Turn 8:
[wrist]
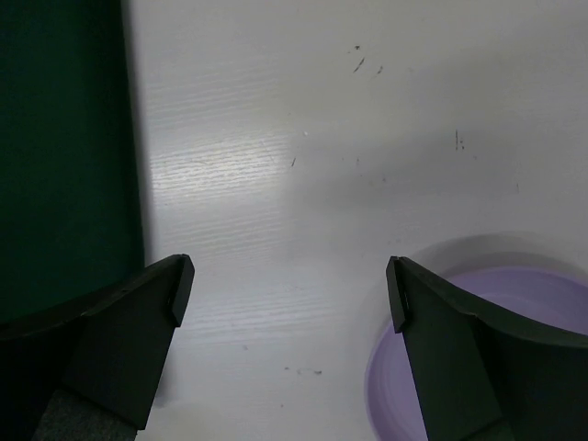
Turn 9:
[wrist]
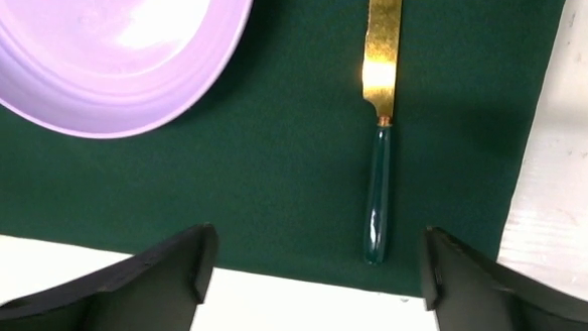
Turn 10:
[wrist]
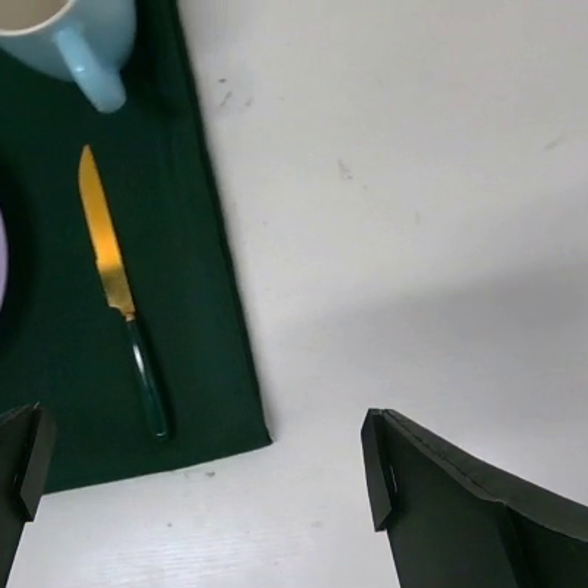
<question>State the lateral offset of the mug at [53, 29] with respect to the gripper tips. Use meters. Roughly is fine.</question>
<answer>0.08 meters to the left</answer>
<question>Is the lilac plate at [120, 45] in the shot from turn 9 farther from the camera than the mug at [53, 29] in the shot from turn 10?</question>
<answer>nope</answer>
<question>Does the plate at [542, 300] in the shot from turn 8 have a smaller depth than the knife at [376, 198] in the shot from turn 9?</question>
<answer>nope</answer>
